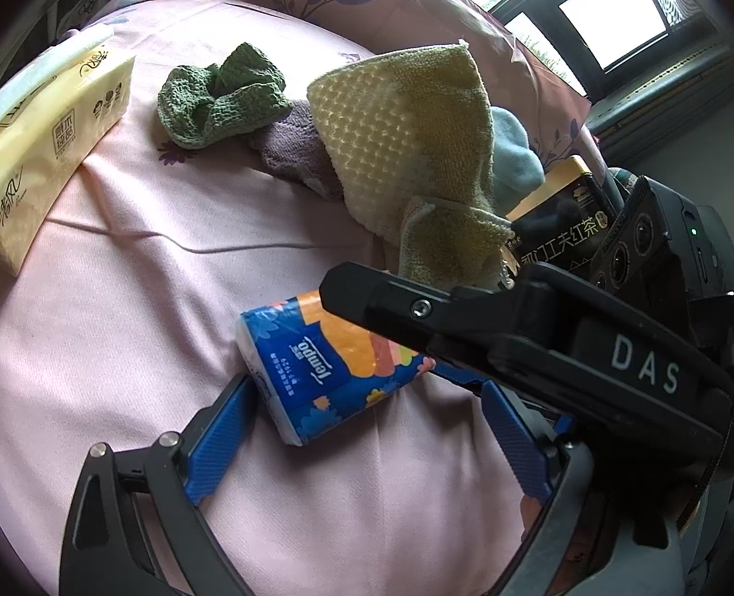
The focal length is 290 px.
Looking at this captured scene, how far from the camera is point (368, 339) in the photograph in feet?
0.356

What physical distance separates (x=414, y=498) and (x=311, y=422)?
2.87 inches

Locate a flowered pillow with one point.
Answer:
[419, 18]

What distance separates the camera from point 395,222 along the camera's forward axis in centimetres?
15.5

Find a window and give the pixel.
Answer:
(609, 23)

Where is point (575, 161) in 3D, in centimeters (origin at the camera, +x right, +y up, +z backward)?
(18.1, 11.9, -18.4)

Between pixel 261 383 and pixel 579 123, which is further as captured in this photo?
pixel 579 123

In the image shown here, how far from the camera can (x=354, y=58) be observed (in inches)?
10.93

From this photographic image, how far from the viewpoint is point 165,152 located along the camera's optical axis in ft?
0.369

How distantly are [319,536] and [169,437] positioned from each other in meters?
0.070

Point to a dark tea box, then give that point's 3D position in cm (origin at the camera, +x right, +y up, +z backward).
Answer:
[561, 227], at (16.0, 5.9, -19.6)

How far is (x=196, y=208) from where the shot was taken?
11.6cm

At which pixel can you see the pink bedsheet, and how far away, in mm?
(134, 320), 85 mm

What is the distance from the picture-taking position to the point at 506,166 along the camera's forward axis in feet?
0.534

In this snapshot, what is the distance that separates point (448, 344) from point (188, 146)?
15.3cm

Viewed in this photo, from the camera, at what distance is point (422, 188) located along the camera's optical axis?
0.497ft

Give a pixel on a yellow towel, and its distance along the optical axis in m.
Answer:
(405, 126), 0.130 m

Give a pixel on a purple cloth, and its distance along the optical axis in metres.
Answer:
[296, 150], 0.156 metres

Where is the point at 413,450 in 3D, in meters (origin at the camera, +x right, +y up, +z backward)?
(0.022, -0.074, -0.127)

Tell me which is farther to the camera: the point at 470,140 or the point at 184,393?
the point at 470,140

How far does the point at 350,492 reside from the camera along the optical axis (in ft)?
0.336

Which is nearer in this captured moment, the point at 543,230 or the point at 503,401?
the point at 503,401
